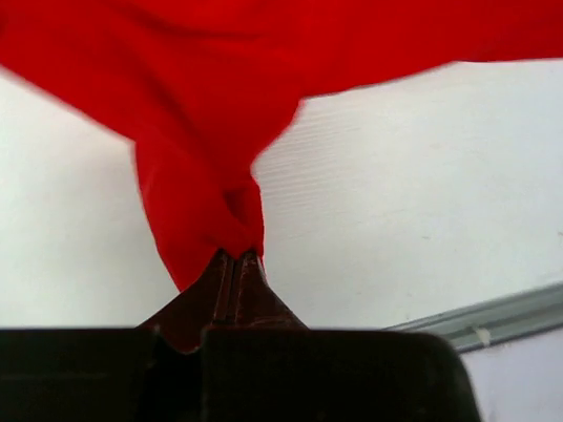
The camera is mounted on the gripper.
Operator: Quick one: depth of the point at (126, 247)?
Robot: 0.253 m.
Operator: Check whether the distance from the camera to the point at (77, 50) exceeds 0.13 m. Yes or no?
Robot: Yes.
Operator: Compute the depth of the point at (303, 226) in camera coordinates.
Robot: 0.273 m.
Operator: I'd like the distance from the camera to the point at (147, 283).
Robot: 0.265 m.
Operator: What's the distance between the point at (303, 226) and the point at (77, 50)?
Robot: 0.166 m.
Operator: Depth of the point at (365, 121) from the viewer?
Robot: 0.257 m.
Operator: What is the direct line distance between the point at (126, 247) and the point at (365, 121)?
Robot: 0.168 m.
